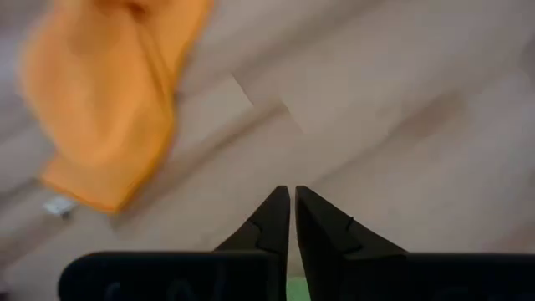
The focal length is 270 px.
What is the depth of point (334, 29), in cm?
27.1
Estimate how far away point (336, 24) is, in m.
0.272
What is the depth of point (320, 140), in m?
0.254
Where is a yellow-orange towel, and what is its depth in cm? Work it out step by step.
Location: (109, 46)
Opposite edges: (21, 66), (172, 110)
Apparent span = sqrt((172 - 21)^2 + (110 - 66)^2) = 157 px
True span ≈ 13.8 cm
Depth = focal length * true span / apparent span = 270 * 13.8 / 157 = 23.7 cm
